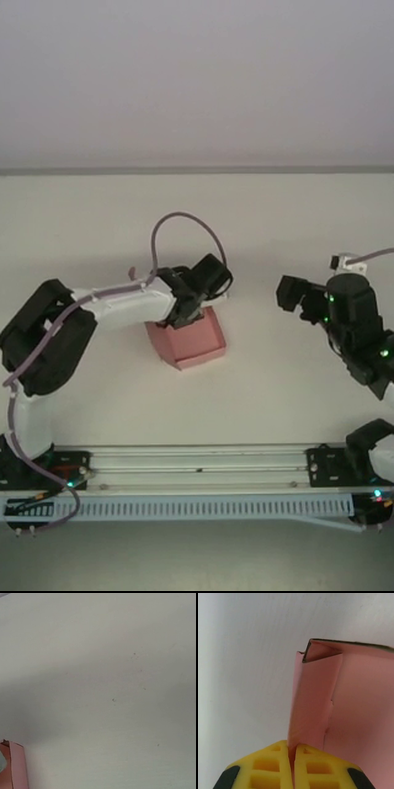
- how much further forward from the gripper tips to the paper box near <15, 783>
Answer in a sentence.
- Measured along the approach axis, the fingertips are short of the paper box near <15, 783> by 0.127 meters.
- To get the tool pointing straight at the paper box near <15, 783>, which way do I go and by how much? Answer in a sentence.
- For the TCP to aim directly at the paper box near <15, 783>, the required in-plane correction is 0.114 meters left and 0.170 meters down.
